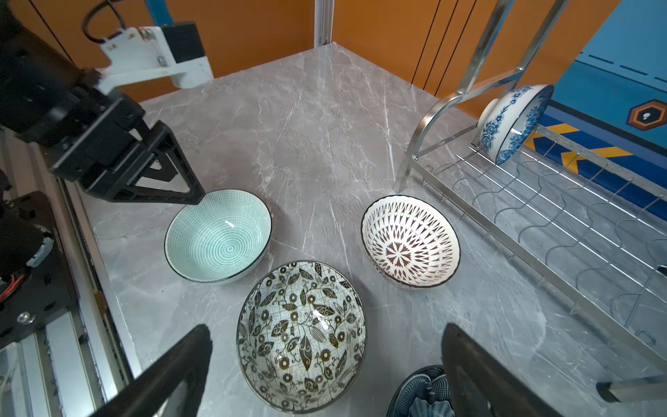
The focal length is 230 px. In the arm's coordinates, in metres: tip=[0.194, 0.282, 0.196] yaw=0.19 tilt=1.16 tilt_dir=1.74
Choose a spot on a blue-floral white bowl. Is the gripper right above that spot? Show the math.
Blue-floral white bowl: at (512, 117)
Where the gripper would land: (318, 379)
Offset right in the picture ≈ 0.264 m
Offset up in the picture ≈ 0.278 m
Picture right, in the arm's axes = (cos(yaw), sin(yaw)) = (cos(0.19), sin(0.19)) = (0.982, 0.189)
Picture up, in the arm's axes = (-sin(yaw), cos(yaw)) = (-0.189, 0.982)
Move = offset right × picture right + offset up × picture up = 0.264 × (0.982, 0.189) + 0.278 × (-0.189, 0.982) = (0.207, 0.323) m
Goal = tip + move = (0.194, 0.282) + (0.207, 0.323) = (0.401, 0.605) m
Length of the move = √(0.207² + 0.323²) = 0.384 m
Lined up (within 0.02 m)? 0.384 ≥ 0.02, so no
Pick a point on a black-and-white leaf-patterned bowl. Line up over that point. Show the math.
Black-and-white leaf-patterned bowl: at (302, 322)
Where the gripper would land: (318, 379)
Offset right in the picture ≈ -0.019 m
Offset up in the picture ≈ 0.050 m
Picture right, in the arm's axes = (cos(yaw), sin(yaw)) = (cos(0.19), sin(0.19)) = (0.982, 0.189)
Picture up, in the arm's axes = (-sin(yaw), cos(yaw)) = (-0.189, 0.982)
Move = offset right × picture right + offset up × picture up = -0.019 × (0.982, 0.189) + 0.050 × (-0.189, 0.982) = (-0.028, 0.046) m
Goal = tip + move = (0.194, 0.282) + (-0.028, 0.046) = (0.166, 0.328) m
Length of the move = √((-0.028)² + 0.046²) = 0.054 m
Lined up to begin with (within 0.02 m)? 0.054 ≥ 0.02, so no
